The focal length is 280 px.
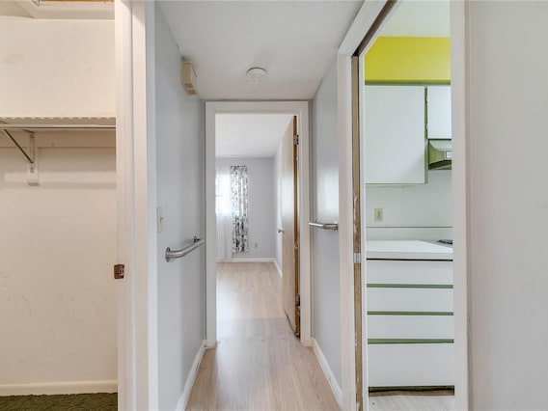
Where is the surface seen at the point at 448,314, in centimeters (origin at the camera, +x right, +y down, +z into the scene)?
(101, 63, 167)

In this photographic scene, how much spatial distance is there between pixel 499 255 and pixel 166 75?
142cm

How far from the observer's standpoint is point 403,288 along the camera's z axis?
1.66m

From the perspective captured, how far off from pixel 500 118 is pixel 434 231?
5.93 ft

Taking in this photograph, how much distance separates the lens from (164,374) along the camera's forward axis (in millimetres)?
1232

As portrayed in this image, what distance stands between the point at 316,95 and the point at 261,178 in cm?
386

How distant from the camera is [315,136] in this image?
221cm

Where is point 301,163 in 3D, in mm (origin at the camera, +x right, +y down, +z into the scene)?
(224, -347, 2308)

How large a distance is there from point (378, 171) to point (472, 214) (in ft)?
4.27

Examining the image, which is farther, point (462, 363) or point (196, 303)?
point (196, 303)

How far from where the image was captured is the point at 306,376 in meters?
1.86

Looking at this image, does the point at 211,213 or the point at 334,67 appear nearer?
the point at 334,67

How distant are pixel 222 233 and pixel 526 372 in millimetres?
5511

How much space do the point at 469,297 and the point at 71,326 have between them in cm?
194

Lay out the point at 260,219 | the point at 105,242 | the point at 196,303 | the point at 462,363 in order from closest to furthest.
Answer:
1. the point at 462,363
2. the point at 105,242
3. the point at 196,303
4. the point at 260,219

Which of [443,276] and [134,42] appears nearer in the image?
[134,42]

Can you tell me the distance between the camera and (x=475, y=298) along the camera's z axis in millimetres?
679

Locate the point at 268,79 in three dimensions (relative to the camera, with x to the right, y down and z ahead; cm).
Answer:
(-4, -87, 193)

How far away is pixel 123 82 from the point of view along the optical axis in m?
1.01

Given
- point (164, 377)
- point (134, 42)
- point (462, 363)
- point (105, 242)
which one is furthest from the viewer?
point (105, 242)

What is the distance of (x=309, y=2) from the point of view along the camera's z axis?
1212 mm

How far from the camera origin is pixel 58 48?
4.67 ft

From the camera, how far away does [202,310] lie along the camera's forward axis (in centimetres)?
221
